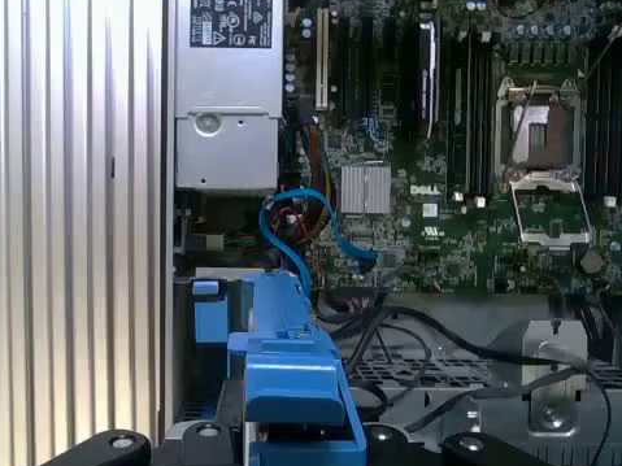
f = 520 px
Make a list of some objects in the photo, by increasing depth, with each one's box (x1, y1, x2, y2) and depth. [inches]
black cable: [405, 369, 578, 434], 13.9 in
black cable: [353, 380, 390, 422], 15.1 in
black cable: [313, 292, 361, 325], 18.1 in
black cable: [330, 309, 373, 340], 18.3 in
black cable: [574, 301, 612, 361], 18.3 in

